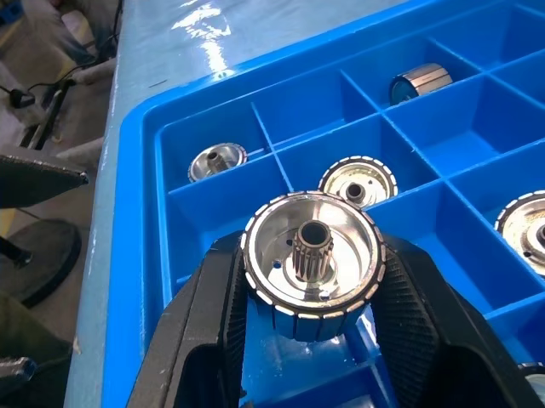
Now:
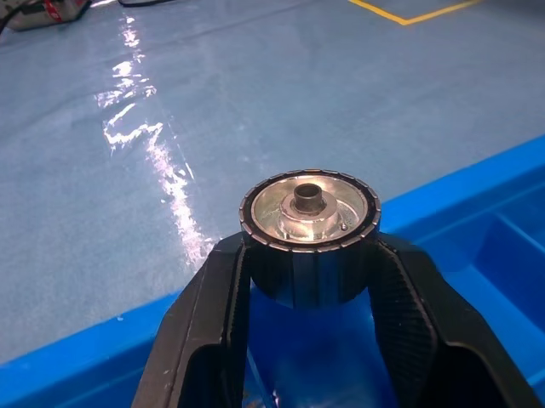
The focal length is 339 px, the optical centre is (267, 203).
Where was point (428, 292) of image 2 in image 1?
on the gripper
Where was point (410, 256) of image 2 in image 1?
on the gripper
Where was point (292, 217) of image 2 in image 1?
moved
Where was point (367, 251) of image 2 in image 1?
on the gripper
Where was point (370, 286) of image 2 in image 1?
on the gripper
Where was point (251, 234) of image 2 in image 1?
on the gripper
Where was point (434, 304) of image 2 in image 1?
on the gripper
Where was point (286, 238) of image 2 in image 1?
moved
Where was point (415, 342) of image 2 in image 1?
on the gripper
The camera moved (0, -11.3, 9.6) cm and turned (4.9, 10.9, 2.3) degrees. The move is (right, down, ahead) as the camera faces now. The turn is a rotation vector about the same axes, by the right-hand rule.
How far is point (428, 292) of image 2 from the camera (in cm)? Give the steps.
In image 1: it moves with the camera, so can't triangulate
Depth by eye ≈ 6.7 cm
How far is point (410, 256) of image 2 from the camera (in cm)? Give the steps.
In image 1: it moves with the camera, so can't triangulate
Depth by eye ≈ 7.7 cm
